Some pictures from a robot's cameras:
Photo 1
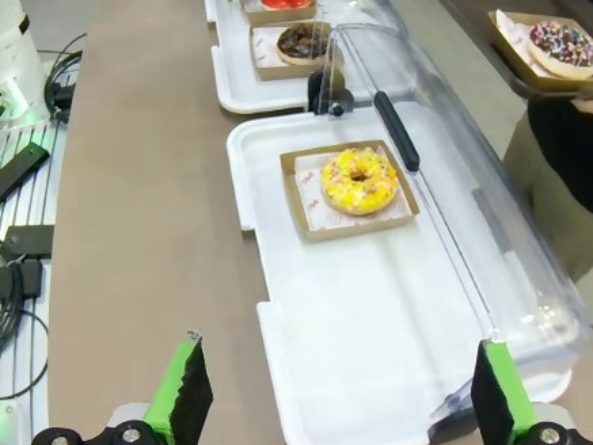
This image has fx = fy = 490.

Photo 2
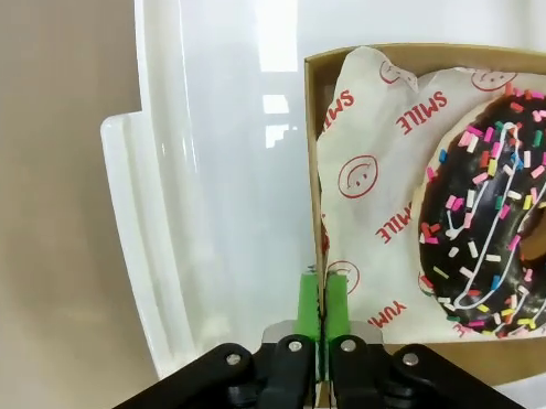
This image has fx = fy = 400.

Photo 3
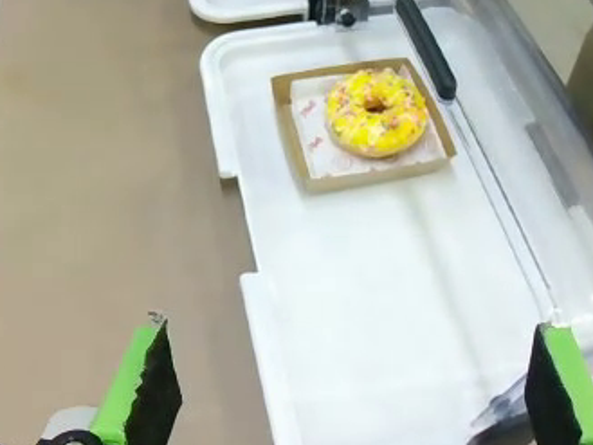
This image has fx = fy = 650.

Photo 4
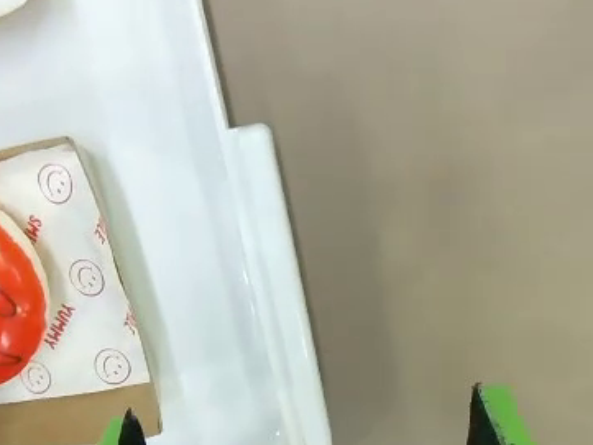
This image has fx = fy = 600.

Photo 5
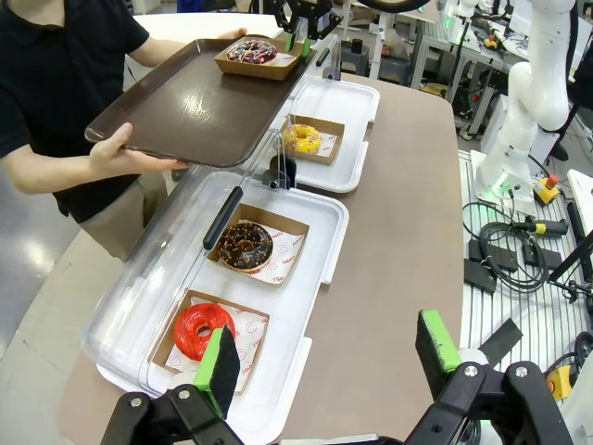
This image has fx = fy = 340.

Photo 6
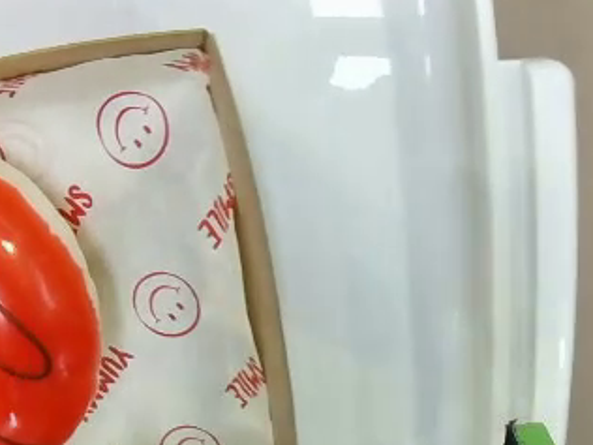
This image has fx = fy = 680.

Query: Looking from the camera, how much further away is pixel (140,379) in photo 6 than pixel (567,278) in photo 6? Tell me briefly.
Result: Roughly 1.0 in.
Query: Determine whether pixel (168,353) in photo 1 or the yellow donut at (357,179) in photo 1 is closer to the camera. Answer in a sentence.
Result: I'd say pixel (168,353) in photo 1.
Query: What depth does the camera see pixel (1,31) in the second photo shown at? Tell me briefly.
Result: Depth: 5.8 in.
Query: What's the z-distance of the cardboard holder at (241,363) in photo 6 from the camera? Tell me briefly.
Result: 6.5 in or so.
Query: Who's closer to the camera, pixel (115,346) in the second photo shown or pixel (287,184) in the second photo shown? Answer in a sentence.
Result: The nearer one is pixel (287,184) in the second photo shown.
